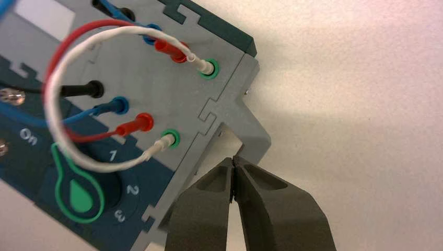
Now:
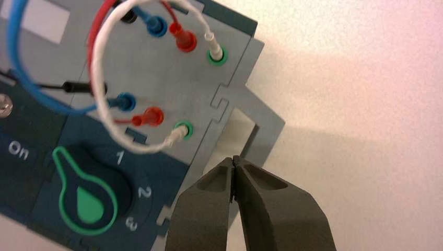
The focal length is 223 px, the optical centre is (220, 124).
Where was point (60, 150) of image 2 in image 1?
moved
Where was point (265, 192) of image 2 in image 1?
on the gripper
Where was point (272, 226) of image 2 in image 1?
on the gripper
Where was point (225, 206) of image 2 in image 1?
on the gripper
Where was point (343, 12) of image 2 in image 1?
out of view
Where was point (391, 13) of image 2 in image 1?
out of view
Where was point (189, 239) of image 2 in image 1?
on the gripper
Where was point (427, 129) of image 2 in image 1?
out of view
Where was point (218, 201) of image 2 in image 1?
on the gripper
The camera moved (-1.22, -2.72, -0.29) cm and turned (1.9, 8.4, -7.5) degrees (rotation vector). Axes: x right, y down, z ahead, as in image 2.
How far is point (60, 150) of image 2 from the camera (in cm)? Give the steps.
Same point in image 1: it moved, so can't triangulate
Estimated depth: about 15.2 cm
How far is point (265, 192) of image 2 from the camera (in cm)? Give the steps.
Same point in image 1: it moves with the camera, so can't triangulate
Estimated depth: about 8.5 cm
